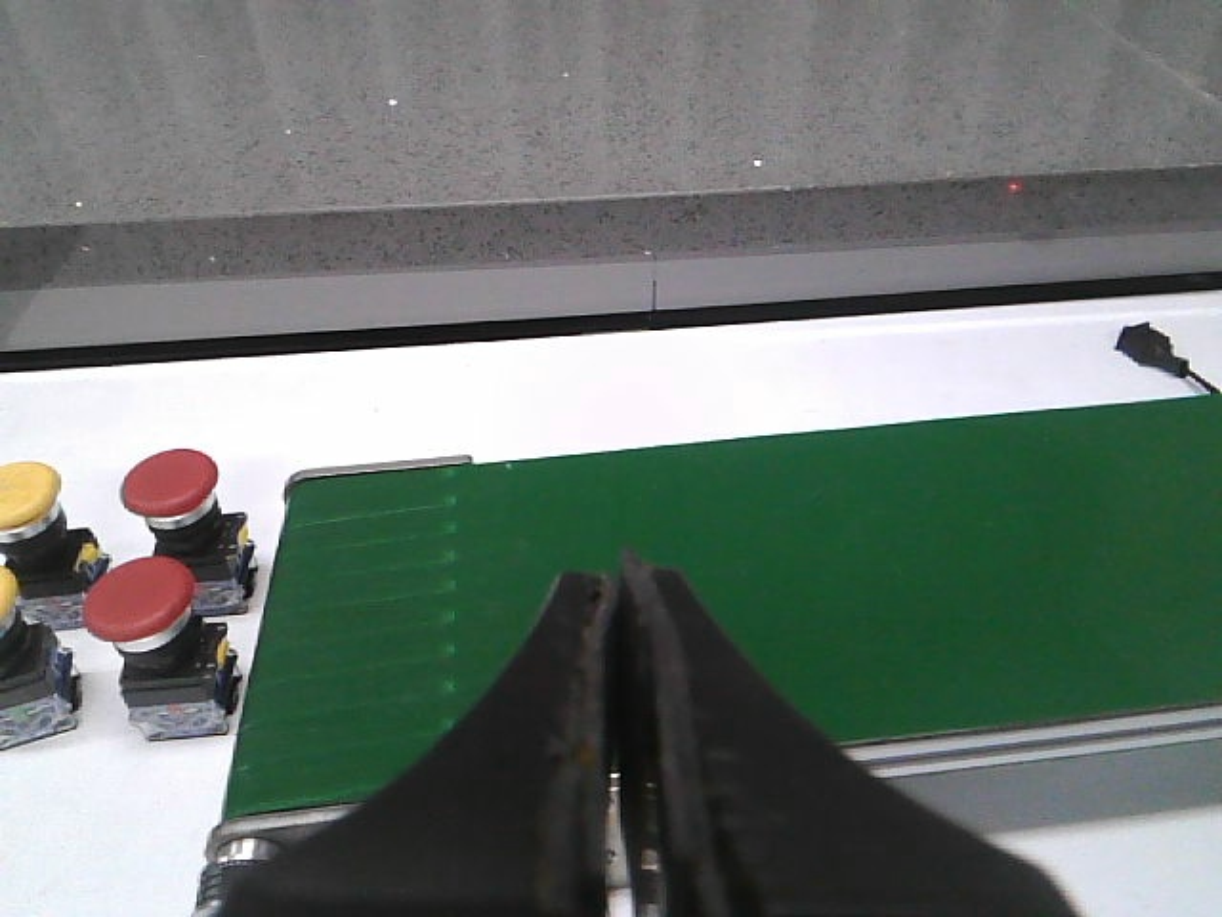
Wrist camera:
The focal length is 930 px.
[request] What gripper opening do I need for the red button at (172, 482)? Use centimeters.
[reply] Around 3.6 cm across.
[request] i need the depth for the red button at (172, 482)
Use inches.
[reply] I'd estimate 15.3 in.
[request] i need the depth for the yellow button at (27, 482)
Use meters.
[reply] Approximately 0.390 m.
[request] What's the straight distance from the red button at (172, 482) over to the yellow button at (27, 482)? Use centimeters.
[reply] Estimated: 6.0 cm.
